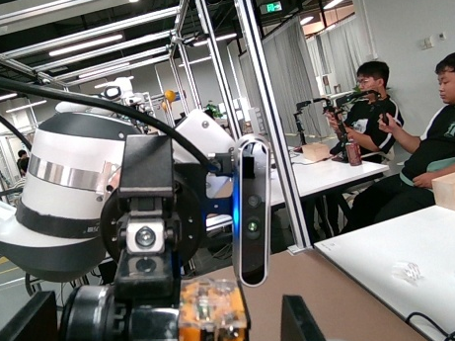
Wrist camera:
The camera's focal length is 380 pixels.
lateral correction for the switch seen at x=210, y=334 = right
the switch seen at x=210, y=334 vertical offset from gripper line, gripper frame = 11 millimetres down
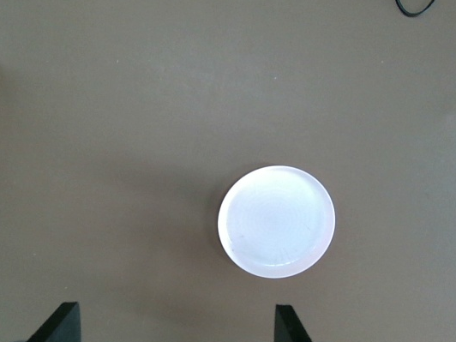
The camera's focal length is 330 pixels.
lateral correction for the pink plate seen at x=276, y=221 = right
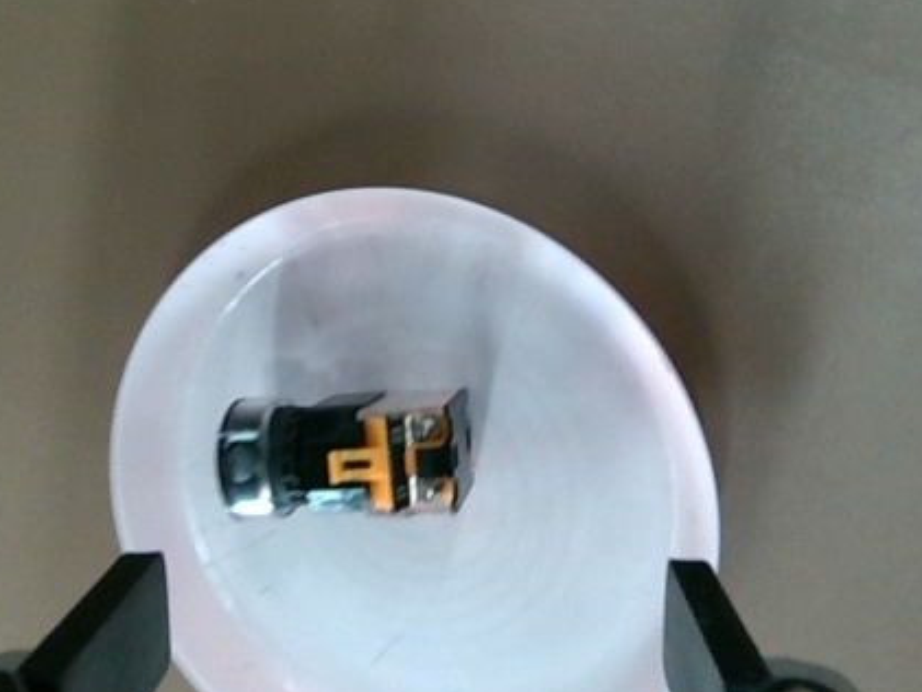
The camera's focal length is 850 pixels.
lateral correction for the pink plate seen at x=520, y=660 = right
